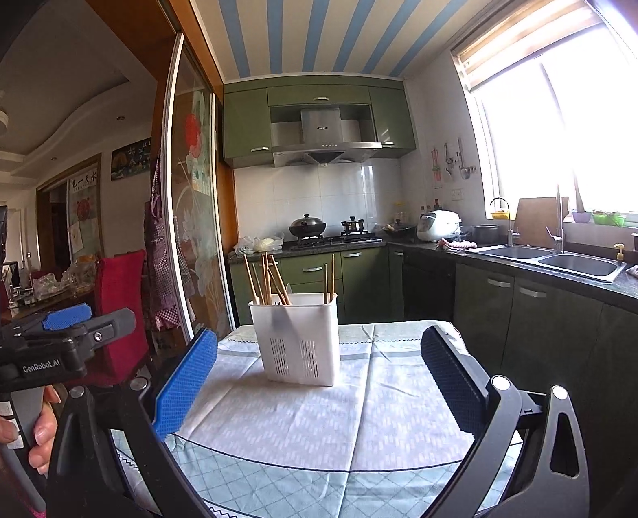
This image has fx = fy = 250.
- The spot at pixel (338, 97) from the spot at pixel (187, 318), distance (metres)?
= 2.11
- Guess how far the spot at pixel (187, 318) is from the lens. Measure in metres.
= 0.99
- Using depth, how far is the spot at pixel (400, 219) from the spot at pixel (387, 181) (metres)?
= 0.43
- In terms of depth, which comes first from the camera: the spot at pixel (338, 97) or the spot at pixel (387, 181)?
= spot at pixel (338, 97)
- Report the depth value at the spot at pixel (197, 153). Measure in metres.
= 1.32
